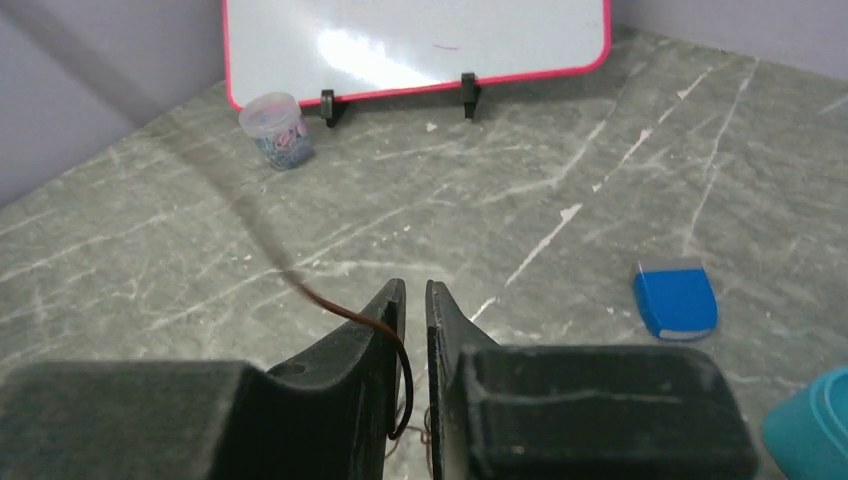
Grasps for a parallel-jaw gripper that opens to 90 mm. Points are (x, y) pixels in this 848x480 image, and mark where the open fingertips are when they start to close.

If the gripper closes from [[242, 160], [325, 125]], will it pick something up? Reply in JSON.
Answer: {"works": true}

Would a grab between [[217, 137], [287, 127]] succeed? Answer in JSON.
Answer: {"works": false, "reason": "finger_hits_object"}

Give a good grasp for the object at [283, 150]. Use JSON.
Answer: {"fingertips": [[244, 151], [315, 118]]}

